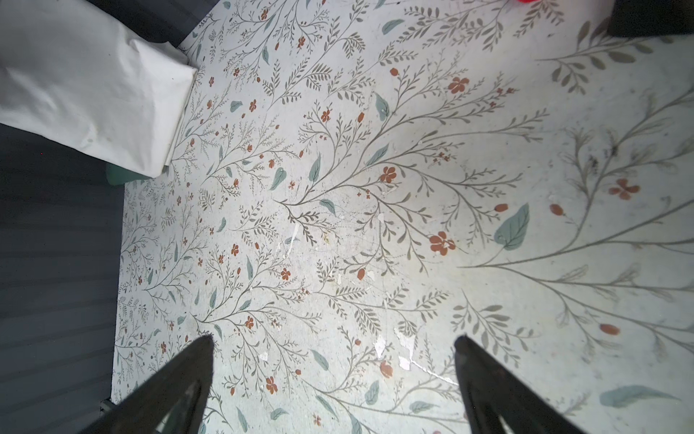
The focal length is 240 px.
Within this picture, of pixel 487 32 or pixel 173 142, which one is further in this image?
pixel 173 142

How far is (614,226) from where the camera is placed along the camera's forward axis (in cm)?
14.9

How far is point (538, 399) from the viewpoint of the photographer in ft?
0.209

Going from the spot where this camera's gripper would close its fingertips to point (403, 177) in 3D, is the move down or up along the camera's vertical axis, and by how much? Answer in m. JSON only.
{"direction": "up", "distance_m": 0.080}

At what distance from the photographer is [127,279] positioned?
1.824 feet

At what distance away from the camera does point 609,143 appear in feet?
0.504

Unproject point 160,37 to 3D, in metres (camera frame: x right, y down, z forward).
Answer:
(-0.388, -0.365, 0.542)

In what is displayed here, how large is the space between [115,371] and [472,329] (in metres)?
0.746

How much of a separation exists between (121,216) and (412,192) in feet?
2.599

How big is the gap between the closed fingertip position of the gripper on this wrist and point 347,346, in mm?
164

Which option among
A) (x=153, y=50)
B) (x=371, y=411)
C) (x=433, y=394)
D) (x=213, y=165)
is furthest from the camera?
(x=153, y=50)

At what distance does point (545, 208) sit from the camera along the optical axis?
0.168 meters

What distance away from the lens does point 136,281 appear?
20.85 inches

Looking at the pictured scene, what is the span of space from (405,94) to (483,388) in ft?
0.725

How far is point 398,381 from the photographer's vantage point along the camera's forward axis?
0.210 m

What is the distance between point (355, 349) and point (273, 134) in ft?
0.862

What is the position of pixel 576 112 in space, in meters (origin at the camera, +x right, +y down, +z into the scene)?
(0.163, -0.063, 0.164)

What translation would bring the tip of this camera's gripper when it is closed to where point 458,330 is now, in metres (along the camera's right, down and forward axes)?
(0.098, 0.036, 0.094)

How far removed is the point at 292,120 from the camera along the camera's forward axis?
0.313 metres

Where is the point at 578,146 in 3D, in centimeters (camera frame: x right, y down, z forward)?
(16.2, -4.0, 16.1)

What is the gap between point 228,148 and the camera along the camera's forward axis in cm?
38.6

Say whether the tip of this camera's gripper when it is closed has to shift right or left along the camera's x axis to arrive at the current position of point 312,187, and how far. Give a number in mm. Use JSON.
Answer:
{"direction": "left", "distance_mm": 26}

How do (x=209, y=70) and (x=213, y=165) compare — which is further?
(x=209, y=70)

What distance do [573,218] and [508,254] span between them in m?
0.043

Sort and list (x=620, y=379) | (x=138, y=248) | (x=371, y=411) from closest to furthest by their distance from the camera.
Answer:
(x=620, y=379)
(x=371, y=411)
(x=138, y=248)

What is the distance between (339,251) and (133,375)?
1.803 ft

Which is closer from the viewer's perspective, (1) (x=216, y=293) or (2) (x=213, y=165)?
(1) (x=216, y=293)
